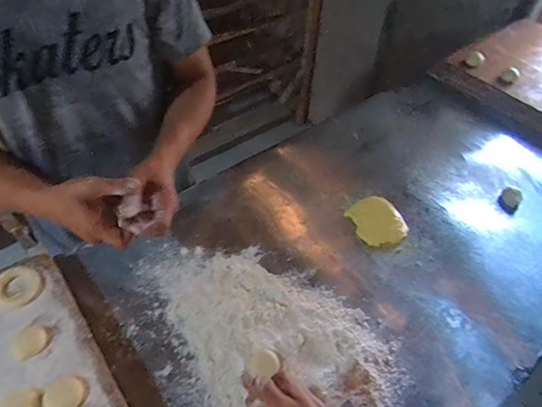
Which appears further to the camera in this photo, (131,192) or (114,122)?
(114,122)

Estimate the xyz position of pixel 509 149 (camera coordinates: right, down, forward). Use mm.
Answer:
(579, -132, 960)

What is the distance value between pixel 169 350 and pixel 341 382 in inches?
10.28

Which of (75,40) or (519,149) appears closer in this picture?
(75,40)

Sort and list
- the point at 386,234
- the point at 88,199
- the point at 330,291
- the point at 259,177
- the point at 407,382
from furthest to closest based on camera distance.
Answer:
the point at 259,177
the point at 386,234
the point at 330,291
the point at 407,382
the point at 88,199

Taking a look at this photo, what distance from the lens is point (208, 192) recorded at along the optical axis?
0.855 metres

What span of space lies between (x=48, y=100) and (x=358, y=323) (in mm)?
588

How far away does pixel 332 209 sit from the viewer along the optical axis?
0.812 meters

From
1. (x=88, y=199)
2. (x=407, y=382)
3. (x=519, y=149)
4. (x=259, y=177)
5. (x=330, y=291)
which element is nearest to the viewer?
(x=88, y=199)

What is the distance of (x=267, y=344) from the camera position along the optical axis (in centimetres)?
58.3

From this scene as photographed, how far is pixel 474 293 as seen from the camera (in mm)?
675

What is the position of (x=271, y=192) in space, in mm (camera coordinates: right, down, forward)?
(0, -24, 850)

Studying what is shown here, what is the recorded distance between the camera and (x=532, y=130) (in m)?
0.985

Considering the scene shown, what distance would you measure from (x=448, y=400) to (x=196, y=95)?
25.04 inches

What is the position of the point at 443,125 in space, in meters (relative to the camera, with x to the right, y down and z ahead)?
(0.430, -0.196, 0.988)

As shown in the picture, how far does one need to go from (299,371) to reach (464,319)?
293 millimetres

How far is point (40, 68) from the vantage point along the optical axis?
569mm

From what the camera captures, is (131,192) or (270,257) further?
(270,257)

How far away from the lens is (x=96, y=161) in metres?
0.651

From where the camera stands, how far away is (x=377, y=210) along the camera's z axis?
0.780 meters

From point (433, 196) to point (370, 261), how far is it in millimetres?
228

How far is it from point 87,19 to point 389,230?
60.7 centimetres

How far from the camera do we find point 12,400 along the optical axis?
1.661ft
